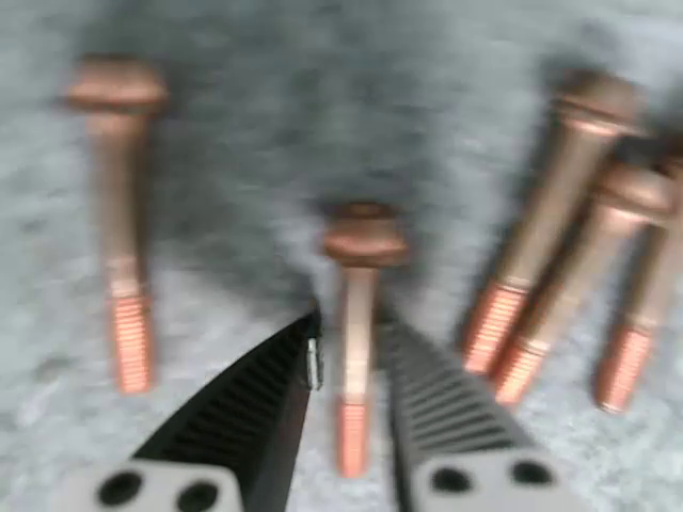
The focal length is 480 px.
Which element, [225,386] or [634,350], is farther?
[634,350]

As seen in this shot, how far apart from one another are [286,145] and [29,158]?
0.055 m

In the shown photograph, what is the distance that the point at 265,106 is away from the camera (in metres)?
0.102

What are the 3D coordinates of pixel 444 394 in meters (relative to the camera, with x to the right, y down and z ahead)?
(0.020, 0.027, 0.094)

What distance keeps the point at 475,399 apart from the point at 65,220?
9.7 centimetres

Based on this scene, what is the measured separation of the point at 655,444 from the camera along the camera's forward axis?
142 millimetres

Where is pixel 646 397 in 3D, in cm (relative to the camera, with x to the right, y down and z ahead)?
(8.5, 4.0, 13.5)

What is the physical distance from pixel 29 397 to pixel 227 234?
7.2 cm

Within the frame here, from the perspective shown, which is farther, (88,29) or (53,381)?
(53,381)

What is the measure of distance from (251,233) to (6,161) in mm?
54

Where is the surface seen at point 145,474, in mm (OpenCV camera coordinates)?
(-30, 34, 74)

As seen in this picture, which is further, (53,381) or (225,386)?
(53,381)

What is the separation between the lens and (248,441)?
3.42 inches

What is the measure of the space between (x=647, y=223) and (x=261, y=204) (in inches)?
3.49

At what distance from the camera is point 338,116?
0.339ft

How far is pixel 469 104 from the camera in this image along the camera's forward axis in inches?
4.06

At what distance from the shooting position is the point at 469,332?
12.7cm

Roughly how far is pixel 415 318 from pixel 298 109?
0.197 ft

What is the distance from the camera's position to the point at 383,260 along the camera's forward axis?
11.2 centimetres

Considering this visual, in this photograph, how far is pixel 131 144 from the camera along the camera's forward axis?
0.099m

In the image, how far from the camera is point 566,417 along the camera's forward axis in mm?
137
